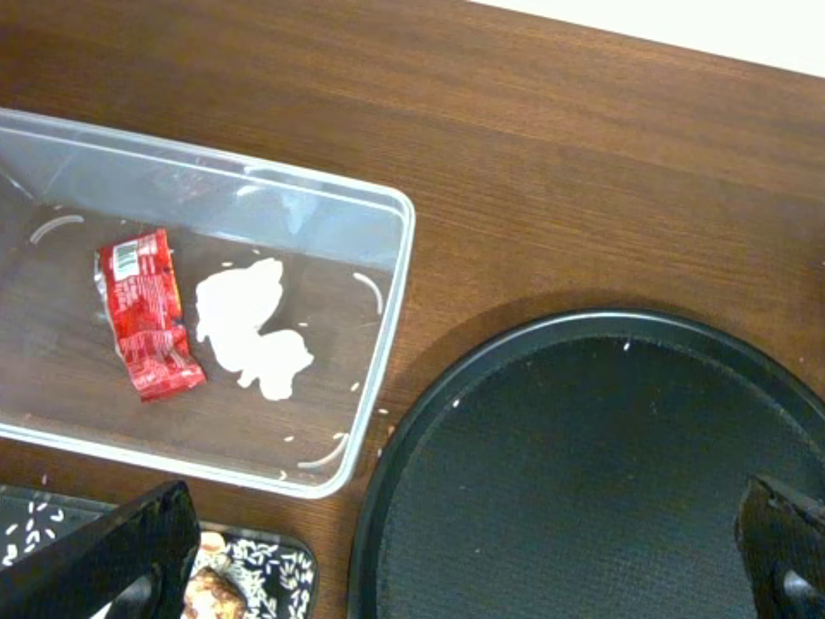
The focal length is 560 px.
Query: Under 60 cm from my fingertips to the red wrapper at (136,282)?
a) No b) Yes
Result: b
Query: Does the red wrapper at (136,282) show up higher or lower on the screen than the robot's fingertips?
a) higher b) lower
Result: a
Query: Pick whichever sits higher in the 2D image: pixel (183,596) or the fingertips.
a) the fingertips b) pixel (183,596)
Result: a
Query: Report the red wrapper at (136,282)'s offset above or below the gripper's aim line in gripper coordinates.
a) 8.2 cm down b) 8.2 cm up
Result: a
